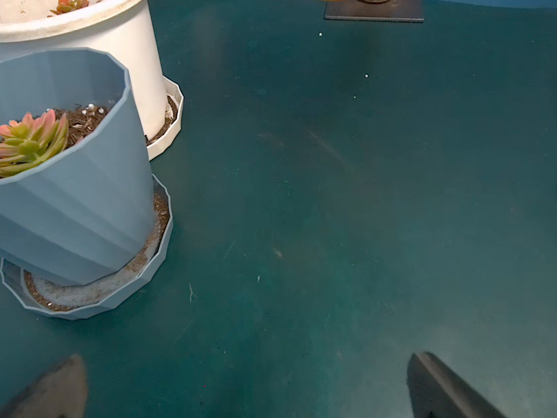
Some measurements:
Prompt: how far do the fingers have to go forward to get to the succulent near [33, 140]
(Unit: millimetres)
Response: I'd say 136 mm.

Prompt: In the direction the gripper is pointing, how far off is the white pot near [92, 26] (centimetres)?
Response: Something like 20.9 cm.

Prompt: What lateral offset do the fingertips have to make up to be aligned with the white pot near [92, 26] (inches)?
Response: Should be 4.6 in left.

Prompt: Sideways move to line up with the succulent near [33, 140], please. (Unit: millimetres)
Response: From here, 137 mm left.

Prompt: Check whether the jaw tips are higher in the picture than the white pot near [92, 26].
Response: No.

